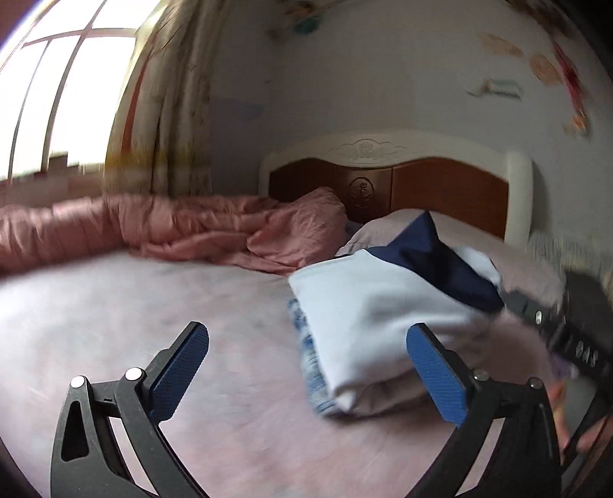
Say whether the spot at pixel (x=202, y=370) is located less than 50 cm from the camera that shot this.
Yes.

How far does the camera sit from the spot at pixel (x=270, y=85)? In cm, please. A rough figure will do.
~136 cm.

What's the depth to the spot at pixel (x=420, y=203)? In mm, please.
~839 mm.

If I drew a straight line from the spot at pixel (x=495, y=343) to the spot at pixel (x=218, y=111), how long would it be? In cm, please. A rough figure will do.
~158 cm.

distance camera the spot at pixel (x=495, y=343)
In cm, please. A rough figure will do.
~27 cm.

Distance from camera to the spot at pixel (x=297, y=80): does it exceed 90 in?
No.

